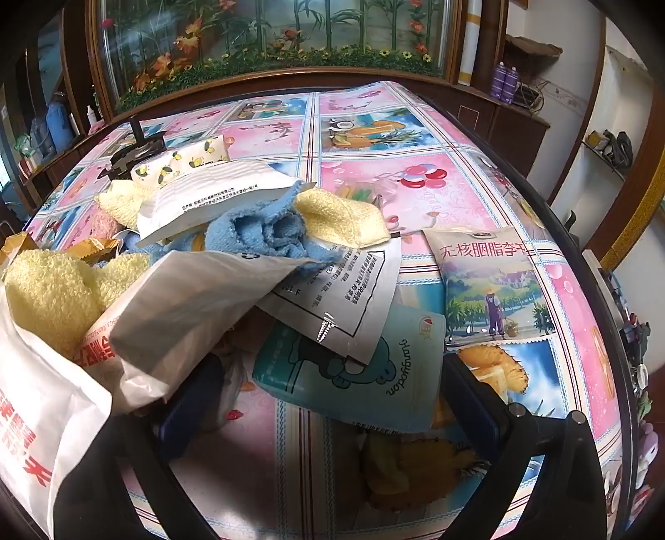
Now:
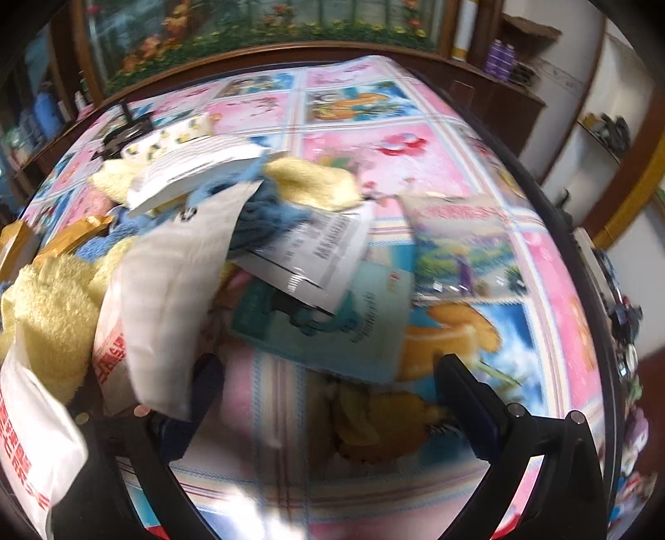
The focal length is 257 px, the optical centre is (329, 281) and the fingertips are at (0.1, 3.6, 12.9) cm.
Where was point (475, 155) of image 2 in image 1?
[495, 185]
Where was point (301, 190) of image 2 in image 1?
[325, 224]
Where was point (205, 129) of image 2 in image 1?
[220, 154]
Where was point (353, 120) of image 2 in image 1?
[370, 149]
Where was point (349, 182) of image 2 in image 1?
[376, 217]
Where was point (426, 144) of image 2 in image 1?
[446, 175]
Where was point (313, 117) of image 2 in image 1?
[329, 144]
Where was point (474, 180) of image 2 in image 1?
[496, 213]
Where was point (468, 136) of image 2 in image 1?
[486, 165]
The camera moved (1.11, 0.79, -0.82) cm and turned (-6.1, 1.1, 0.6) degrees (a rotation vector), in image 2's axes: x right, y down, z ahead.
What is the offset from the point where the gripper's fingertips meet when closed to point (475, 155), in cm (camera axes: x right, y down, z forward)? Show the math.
Match in image 1: (495, 185)
Lens distortion: too large to triangulate
Depth by eye ~ 17.8 cm
Right of the camera ~ 12.8 cm
Down from the camera ~ -11.1 cm
Offset = (right, down, depth) - fingertips = (12.8, -11.1, 17.8) - (0.1, 3.6, 12.9) = (12.7, -14.7, 4.9) cm
Would the fingertips close on that exact spot? no
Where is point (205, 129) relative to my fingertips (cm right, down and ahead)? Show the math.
Match in image 1: (220, 154)
Lens distortion: too large to triangulate
Depth by eye ~ 14.6 cm
Right of the camera ~ -8.9 cm
Down from the camera ~ -11.0 cm
Offset = (right, down, depth) - fingertips = (-8.9, -11.0, 14.6) - (0.1, 3.6, 12.9) = (-9.0, -14.6, 1.7) cm
Would the fingertips close on that exact spot? no
